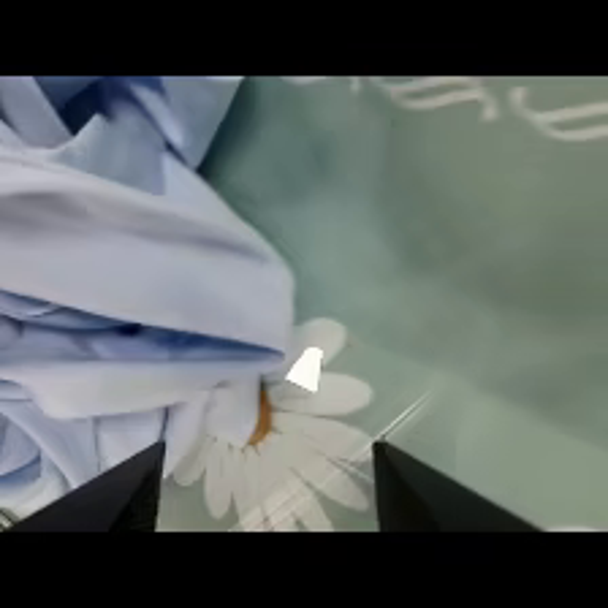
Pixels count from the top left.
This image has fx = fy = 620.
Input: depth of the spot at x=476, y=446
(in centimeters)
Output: 18.3 cm.
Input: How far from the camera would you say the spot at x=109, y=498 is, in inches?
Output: 5.8 in.
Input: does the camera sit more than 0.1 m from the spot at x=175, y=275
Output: Yes.
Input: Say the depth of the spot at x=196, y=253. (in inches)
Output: 7.9 in.
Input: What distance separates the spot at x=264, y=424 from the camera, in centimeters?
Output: 24.0 cm.
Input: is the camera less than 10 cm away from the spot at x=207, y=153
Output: No.
